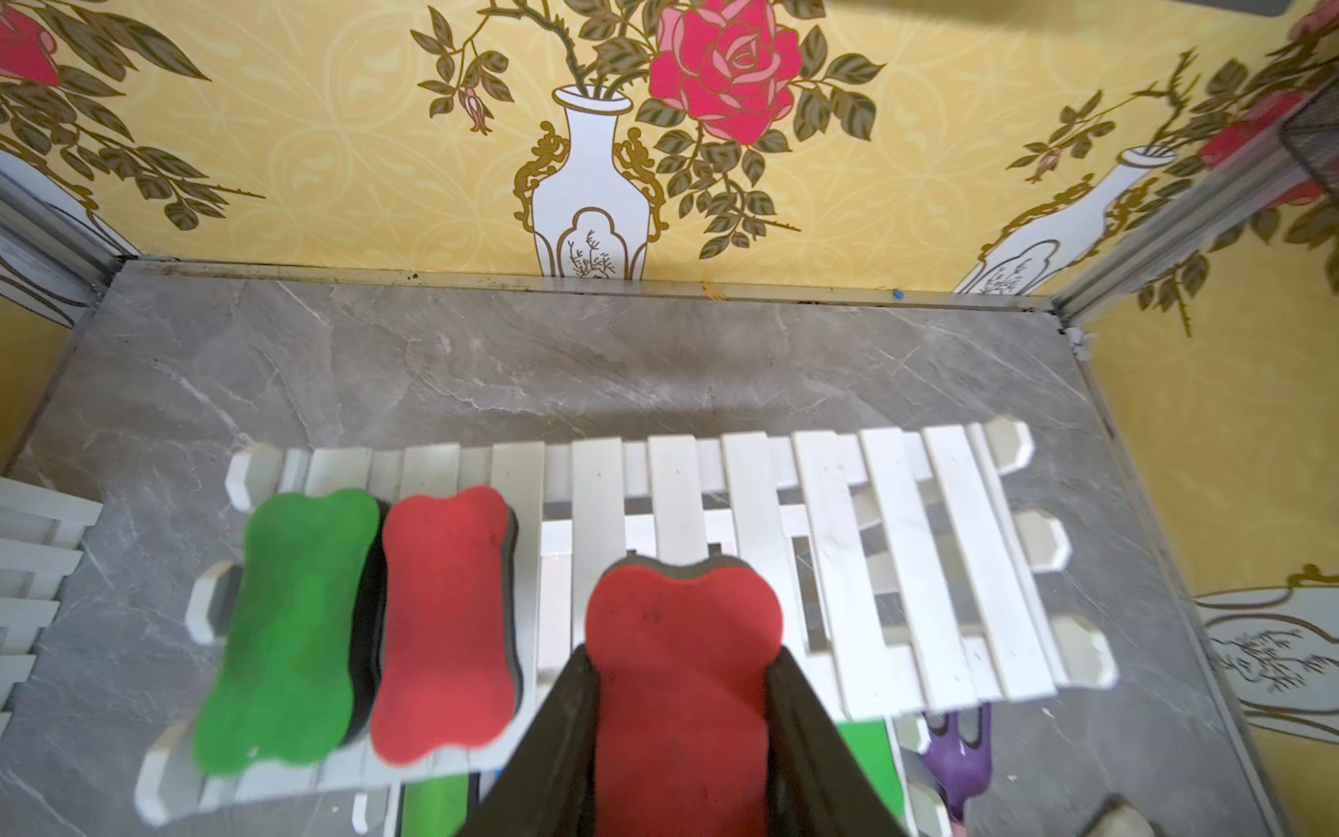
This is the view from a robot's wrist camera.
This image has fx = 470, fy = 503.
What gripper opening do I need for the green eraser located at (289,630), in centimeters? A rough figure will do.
roughly 4 cm
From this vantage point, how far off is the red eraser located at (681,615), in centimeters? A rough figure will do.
9 cm, roughly.
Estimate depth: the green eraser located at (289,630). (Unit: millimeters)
Roughly 134 mm from the viewpoint.
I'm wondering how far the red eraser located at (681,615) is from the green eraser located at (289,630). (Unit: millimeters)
roughly 125 mm
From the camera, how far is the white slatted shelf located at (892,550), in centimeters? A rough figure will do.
Close to 19 cm.
